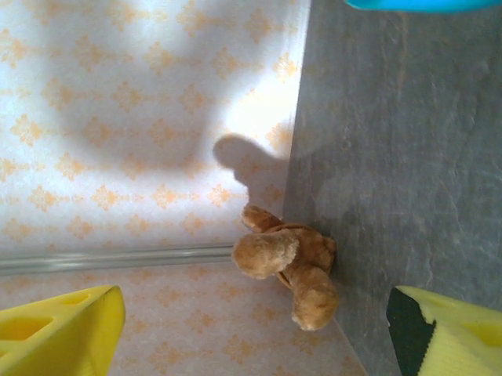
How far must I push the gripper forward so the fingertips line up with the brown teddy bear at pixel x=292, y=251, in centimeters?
29.7
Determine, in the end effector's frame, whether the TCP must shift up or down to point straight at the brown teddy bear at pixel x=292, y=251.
down
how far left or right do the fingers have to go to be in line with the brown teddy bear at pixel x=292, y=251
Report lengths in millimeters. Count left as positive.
-60
